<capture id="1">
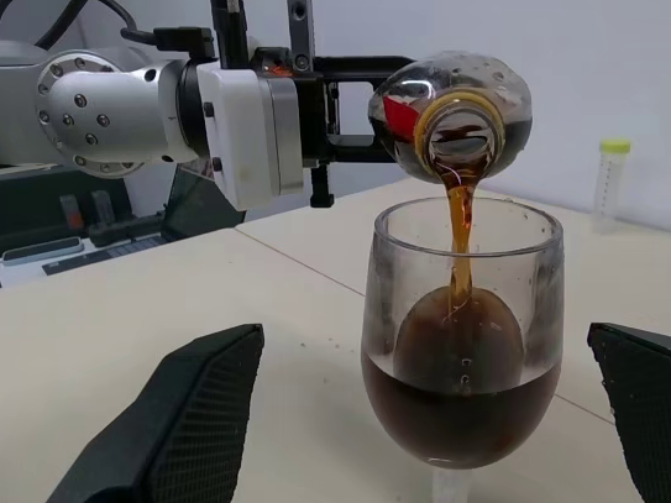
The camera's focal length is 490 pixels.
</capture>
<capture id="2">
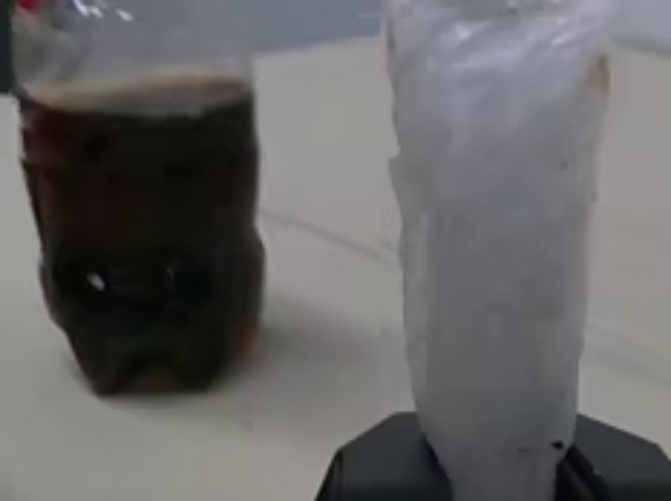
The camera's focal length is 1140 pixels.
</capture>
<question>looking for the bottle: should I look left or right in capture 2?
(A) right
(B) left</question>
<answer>(B)</answer>
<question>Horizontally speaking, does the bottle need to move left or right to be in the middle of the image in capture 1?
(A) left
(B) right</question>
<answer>(A)</answer>
